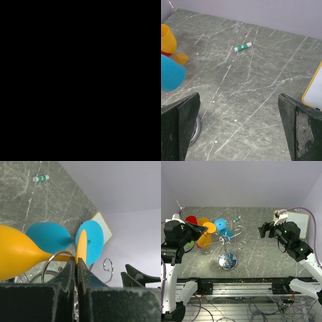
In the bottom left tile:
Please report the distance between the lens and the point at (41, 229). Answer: 279 millimeters.
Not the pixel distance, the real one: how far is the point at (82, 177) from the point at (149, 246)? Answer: 599 millimeters.
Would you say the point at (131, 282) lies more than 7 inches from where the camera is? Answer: Yes.
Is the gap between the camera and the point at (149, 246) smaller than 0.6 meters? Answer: No.
